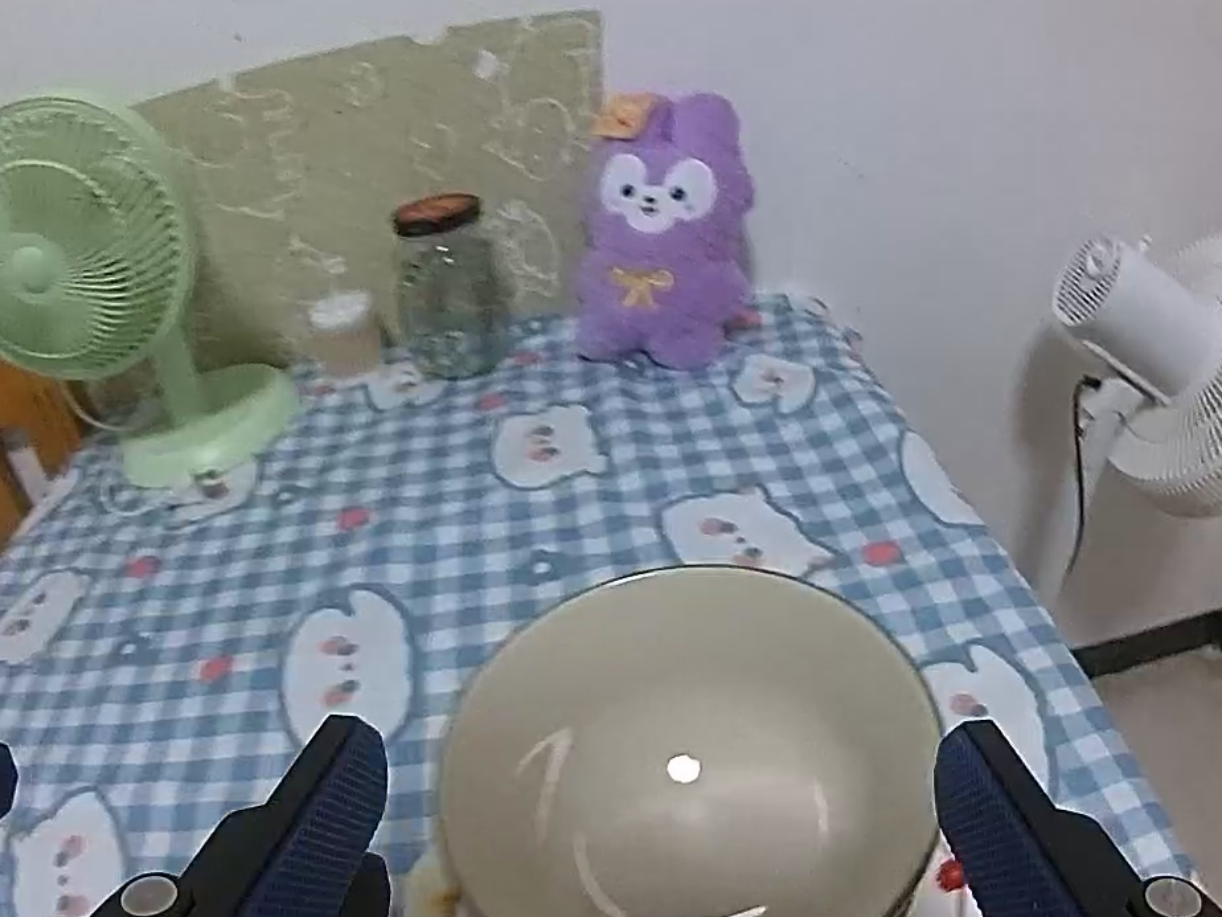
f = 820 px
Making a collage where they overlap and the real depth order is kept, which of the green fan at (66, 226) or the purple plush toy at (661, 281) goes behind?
the purple plush toy
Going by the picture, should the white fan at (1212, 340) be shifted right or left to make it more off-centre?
right
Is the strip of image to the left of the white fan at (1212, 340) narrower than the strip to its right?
no
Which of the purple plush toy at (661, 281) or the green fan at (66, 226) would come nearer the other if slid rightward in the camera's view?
the green fan
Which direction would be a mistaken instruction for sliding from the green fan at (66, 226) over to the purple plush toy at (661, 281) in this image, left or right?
left
